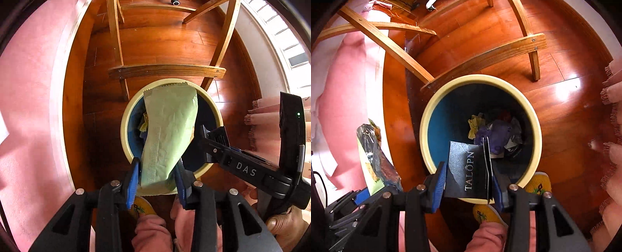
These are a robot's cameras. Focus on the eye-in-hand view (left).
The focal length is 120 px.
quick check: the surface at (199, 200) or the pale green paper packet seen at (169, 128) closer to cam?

surface at (199, 200)

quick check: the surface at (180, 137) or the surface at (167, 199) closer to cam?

surface at (180, 137)

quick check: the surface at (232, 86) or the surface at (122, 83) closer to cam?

surface at (122, 83)

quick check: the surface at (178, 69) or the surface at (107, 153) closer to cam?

surface at (178, 69)

